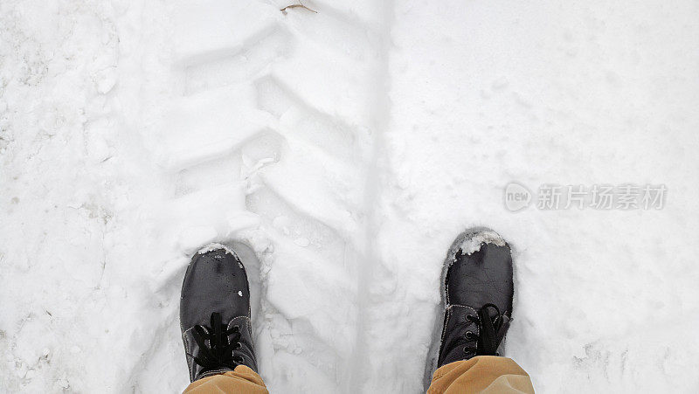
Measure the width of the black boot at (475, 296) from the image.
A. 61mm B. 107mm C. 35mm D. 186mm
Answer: B. 107mm
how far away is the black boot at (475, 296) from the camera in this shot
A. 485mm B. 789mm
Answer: B. 789mm
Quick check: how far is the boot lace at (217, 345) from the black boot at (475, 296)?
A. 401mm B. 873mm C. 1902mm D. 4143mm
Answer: A. 401mm
